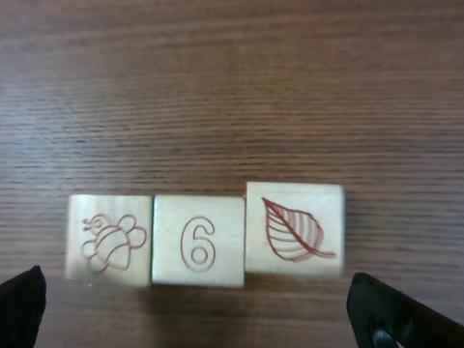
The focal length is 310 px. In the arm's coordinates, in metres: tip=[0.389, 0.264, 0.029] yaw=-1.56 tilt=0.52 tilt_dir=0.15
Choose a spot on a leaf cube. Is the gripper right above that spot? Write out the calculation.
Leaf cube: at (294, 230)
Where the gripper would land: (198, 281)
Gap right in the image ≈ 0.030 m
Gap up in the image ≈ 0.018 m
Image right, in the arm's axes = (cos(yaw), sin(yaw)) = (cos(-1.56), sin(-1.56)) = (0.011, -1.000)
Image up, in the arm's axes = (-sin(yaw), cos(yaw)) = (1.000, 0.011)
Move = gap right × image right + gap up × image up = 0.030 × (0.011, -1.000) + 0.018 × (1.000, 0.011) = (0.018, -0.030) m
Target = tip + move = (0.389, 0.264) + (0.018, -0.030) = (0.407, 0.234) m
Length of the move = √(0.018² + (-0.030)²) = 0.035 m
Lined up (within 0.02 m)? 0.035 ≥ 0.02, so no
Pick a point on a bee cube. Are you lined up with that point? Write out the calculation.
Bee cube: at (108, 240)
Where the gripper would land: (198, 281)
Gap right in the image ≈ -0.031 m
Gap up in the image ≈ 0.013 m
Image right, in the arm's axes = (cos(yaw), sin(yaw)) = (cos(-1.56), sin(-1.56)) = (0.011, -1.000)
Image up, in the arm's axes = (-sin(yaw), cos(yaw)) = (1.000, 0.011)
Move = gap right × image right + gap up × image up = -0.031 × (0.011, -1.000) + 0.013 × (1.000, 0.011) = (0.013, 0.031) m
Target = tip + move = (0.389, 0.264) + (0.013, 0.031) = (0.402, 0.295) m
Length of the move = √(0.013² + 0.031²) = 0.034 m
Lined up (within 0.02 m)? 0.034 ≥ 0.02, so no
